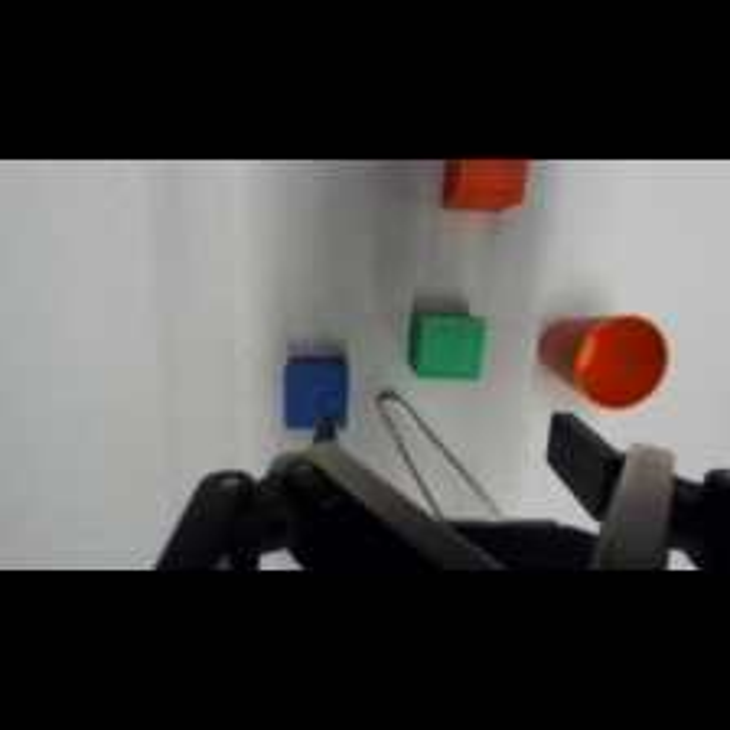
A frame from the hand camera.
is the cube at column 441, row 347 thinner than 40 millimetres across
No.
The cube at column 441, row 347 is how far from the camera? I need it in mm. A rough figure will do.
340 millimetres.
